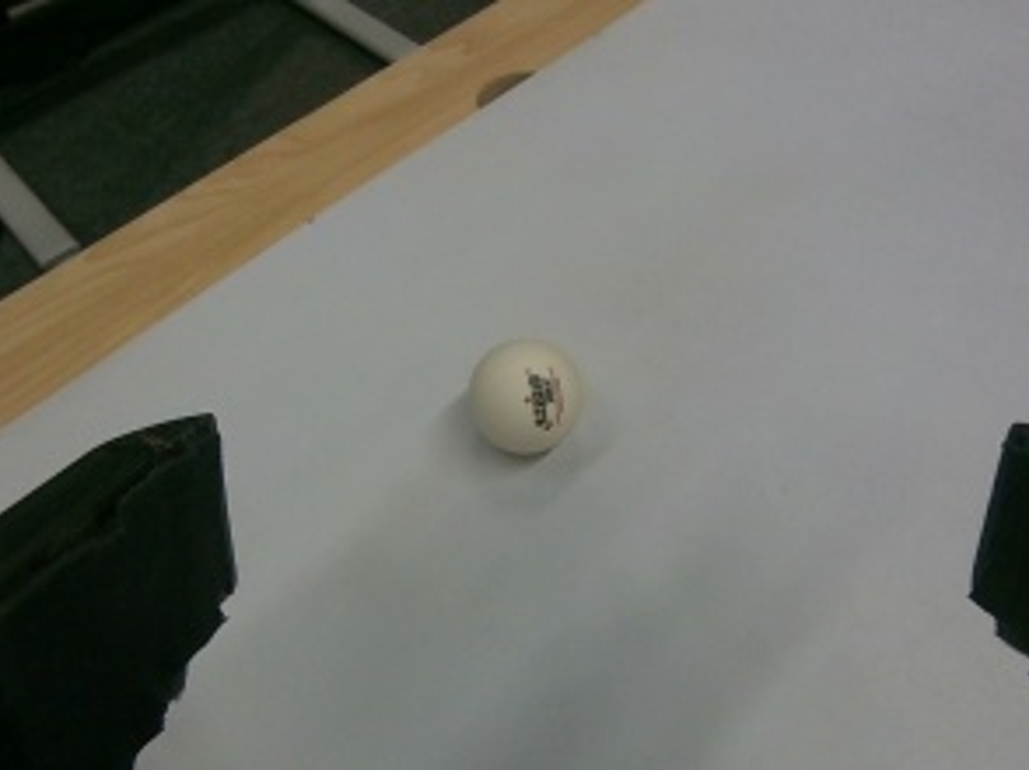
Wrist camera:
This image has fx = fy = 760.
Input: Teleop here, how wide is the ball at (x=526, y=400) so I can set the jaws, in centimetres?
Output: 3.7 centimetres
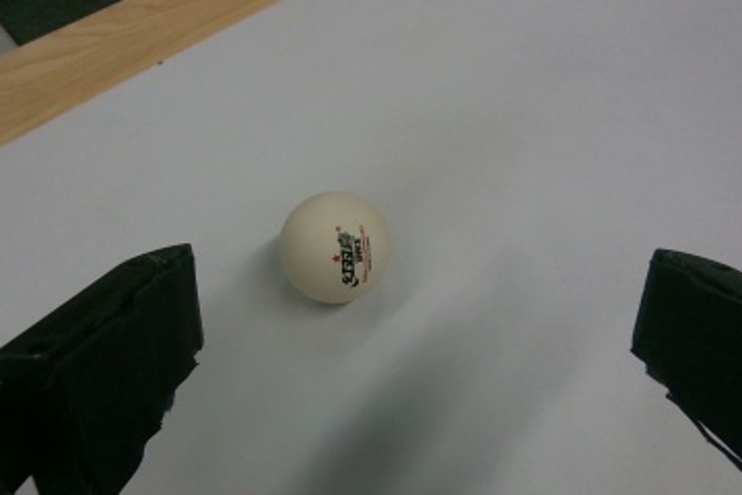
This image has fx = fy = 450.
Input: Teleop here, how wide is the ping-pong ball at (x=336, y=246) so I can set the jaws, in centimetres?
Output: 3.7 centimetres
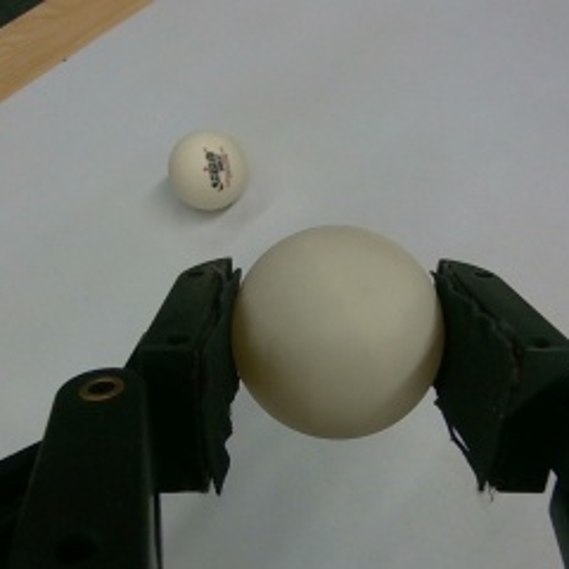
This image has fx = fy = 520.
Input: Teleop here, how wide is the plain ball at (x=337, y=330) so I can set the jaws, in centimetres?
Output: 3.8 centimetres
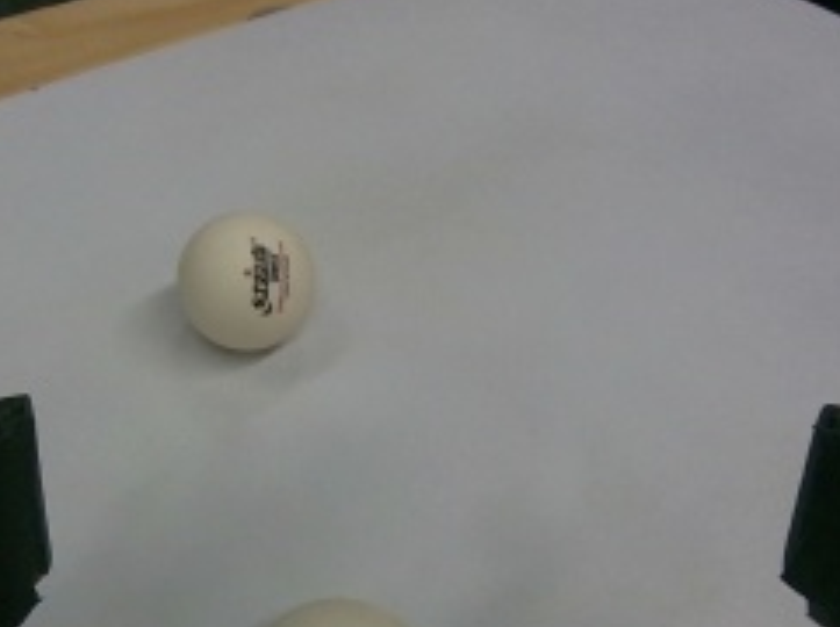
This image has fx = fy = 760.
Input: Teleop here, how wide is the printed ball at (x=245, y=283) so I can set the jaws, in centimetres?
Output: 3.8 centimetres
